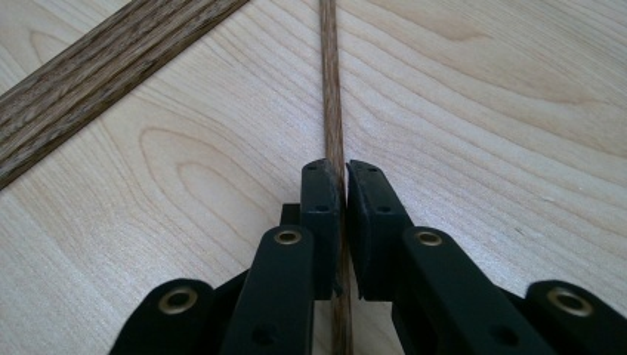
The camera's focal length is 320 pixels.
Find the real distance, not the image one, between point 197,271 and point 320,187.
Straight line: 5.2 cm.

Which sits in front relative to the camera, point 197,271 or point 256,99?
Point 197,271 is nearer.

Is point 428,203 or is point 320,187 the farther one from the camera?
That would be point 428,203.

Calculate the distance from point 256,99 to point 428,203.
Roughly 7.7 cm.

